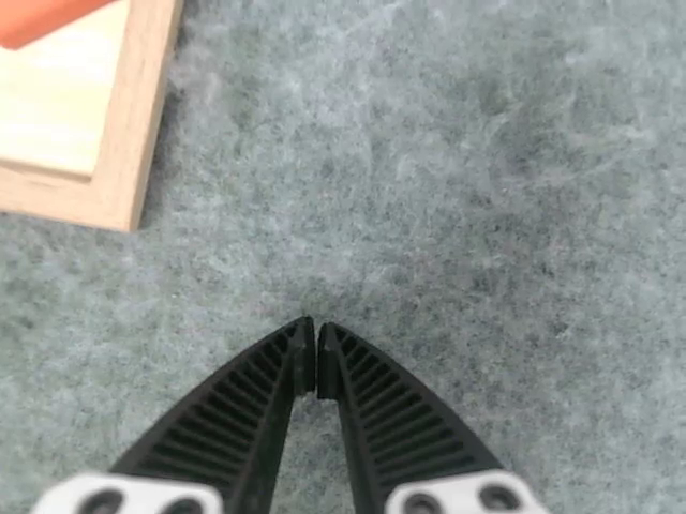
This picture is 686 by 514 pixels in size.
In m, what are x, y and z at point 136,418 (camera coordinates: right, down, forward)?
(-0.053, 0.044, 0.129)

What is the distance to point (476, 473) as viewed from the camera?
0.259 feet

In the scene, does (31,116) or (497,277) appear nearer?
(31,116)

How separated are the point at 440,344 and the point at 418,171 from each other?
0.05 m

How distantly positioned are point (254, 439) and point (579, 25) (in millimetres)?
154

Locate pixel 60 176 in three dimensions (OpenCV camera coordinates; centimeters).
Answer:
(-7.0, -1.9, 12.2)

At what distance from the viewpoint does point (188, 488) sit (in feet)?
0.23

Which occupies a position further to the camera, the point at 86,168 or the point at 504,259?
the point at 504,259

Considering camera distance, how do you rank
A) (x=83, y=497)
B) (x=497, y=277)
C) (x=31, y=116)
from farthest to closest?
(x=497, y=277), (x=31, y=116), (x=83, y=497)

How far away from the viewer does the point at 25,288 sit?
126 mm

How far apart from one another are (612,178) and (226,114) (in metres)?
0.12

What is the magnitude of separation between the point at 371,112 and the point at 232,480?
0.10 metres

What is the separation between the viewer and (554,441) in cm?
14.9

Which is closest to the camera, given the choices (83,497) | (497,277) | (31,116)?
(83,497)

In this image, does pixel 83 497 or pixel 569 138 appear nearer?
pixel 83 497

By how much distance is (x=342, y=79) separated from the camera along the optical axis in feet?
0.46

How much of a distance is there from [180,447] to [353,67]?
10.9 centimetres

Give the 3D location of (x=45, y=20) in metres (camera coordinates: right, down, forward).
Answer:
(-0.073, -0.058, 0.121)

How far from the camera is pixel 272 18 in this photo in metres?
0.14

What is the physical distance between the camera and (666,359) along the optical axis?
0.515 feet

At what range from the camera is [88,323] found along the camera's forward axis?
128mm

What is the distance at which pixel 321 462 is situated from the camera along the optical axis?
137 mm

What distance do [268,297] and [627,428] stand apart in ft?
0.40
